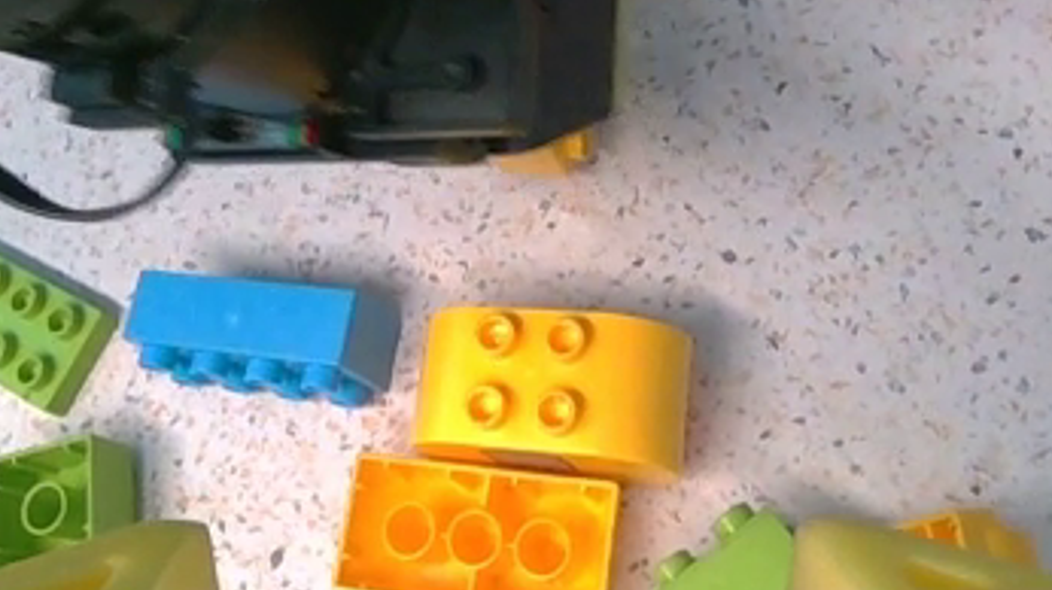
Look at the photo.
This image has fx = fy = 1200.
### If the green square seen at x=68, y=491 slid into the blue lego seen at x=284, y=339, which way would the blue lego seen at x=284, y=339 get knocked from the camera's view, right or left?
Right

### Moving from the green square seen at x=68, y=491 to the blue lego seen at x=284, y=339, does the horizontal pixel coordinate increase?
Yes

